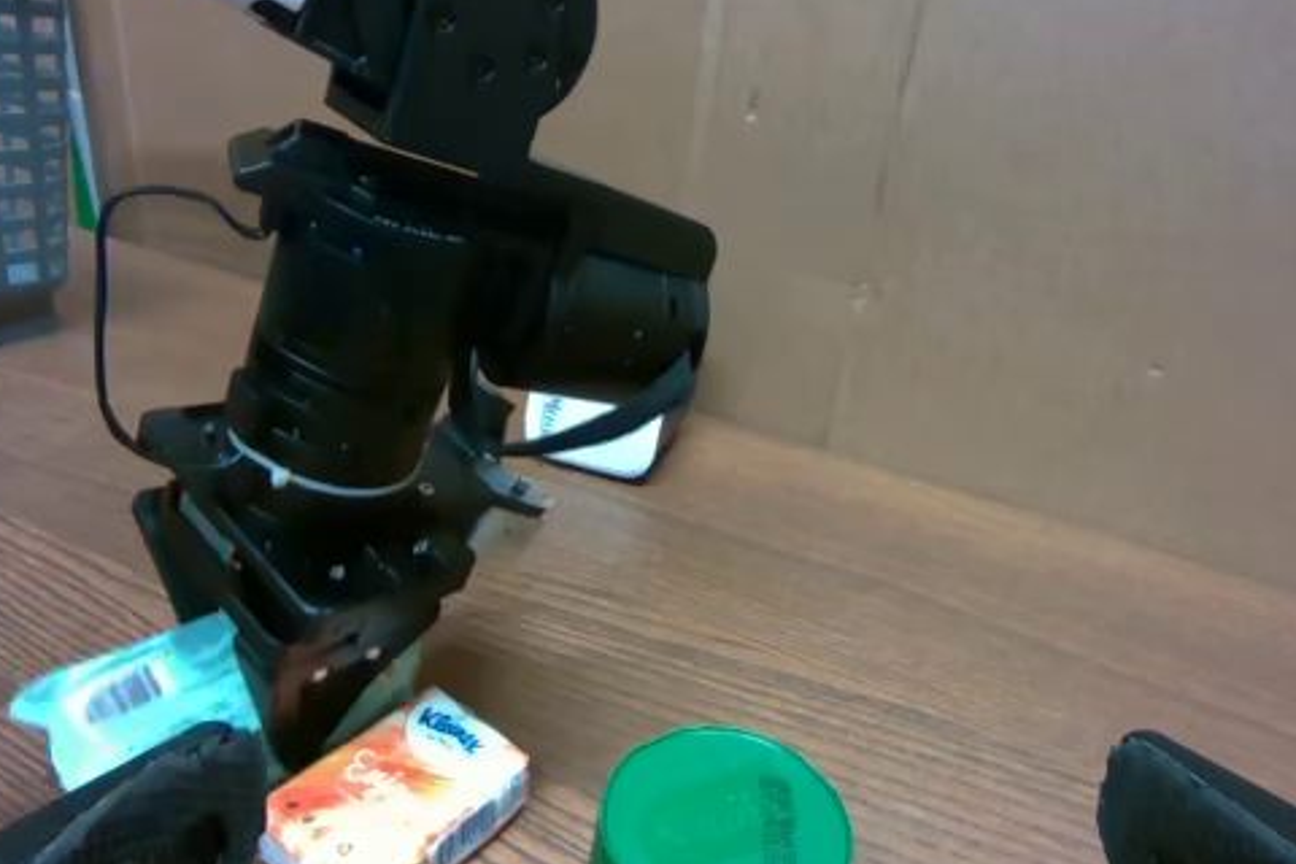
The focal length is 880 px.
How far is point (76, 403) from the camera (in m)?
0.56
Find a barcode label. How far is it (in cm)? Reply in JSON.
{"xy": [139, 687], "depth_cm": 25.9}
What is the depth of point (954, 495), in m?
0.61
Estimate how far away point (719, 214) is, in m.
0.63
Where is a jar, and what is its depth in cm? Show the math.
Position in the image: (722, 846)
Edge pixels: (598, 832), (849, 832)
Size in pixels = 849 - 598 = 251 px
True size: about 6.3 cm
Distance from the camera = focal length * true size / size in pixels = 880 * 6.3 / 251 = 22.1 cm
